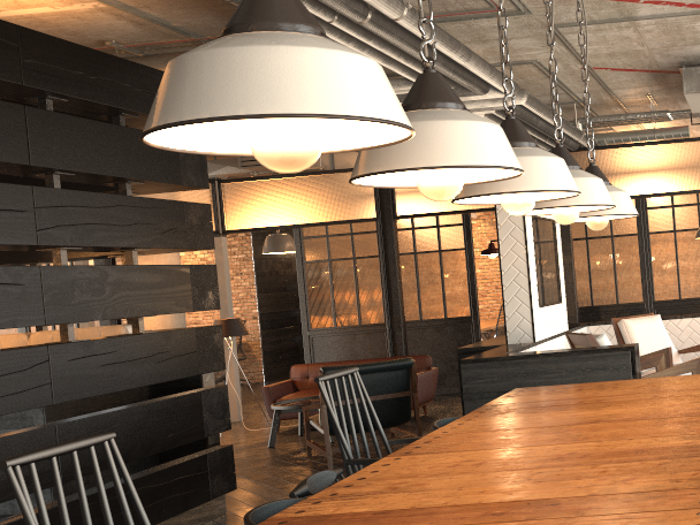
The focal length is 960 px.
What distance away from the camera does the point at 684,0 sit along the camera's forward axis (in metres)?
6.10

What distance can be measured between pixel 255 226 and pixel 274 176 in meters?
0.60

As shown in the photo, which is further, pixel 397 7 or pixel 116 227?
pixel 116 227

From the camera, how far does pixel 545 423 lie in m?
3.52

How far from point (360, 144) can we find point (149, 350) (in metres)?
4.66

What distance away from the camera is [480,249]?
1582cm

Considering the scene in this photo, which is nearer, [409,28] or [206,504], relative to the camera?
[409,28]

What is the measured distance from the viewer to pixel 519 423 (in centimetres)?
361

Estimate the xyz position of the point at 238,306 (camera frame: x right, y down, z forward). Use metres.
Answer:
(-1.67, 0.74, 17.44)

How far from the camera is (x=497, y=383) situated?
21.3 feet

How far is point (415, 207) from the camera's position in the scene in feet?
36.7

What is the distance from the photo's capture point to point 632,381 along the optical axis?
4.47 meters

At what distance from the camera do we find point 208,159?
42.9 feet

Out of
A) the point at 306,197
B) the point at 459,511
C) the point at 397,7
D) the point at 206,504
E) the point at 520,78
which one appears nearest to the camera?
the point at 459,511

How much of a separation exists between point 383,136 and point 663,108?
9316 millimetres

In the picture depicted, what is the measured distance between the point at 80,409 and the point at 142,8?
2.39 m

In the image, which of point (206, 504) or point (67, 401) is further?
point (206, 504)

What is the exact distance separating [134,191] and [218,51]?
5.55 meters

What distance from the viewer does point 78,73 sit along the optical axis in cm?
587

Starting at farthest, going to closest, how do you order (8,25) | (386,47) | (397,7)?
1. (386,47)
2. (8,25)
3. (397,7)

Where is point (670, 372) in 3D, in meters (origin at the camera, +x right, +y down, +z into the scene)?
(2.22, 0.80, 6.69)

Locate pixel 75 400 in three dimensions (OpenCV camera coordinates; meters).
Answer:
(-1.27, 0.69, 5.59)

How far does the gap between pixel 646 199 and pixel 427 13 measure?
553cm
